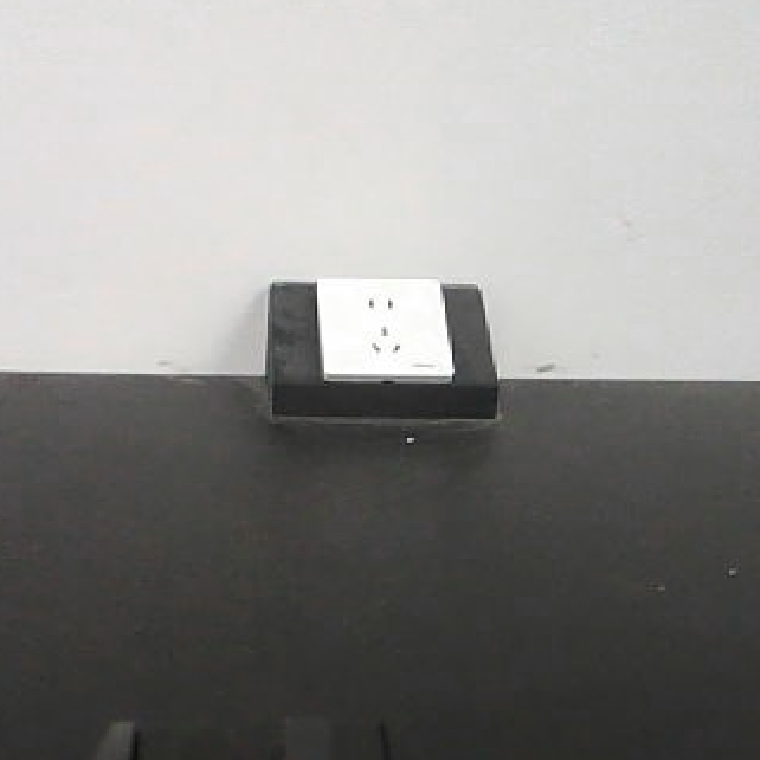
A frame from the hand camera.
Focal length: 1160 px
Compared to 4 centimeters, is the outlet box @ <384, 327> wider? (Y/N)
Y.
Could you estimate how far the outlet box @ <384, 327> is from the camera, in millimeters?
About 764 millimeters from the camera.
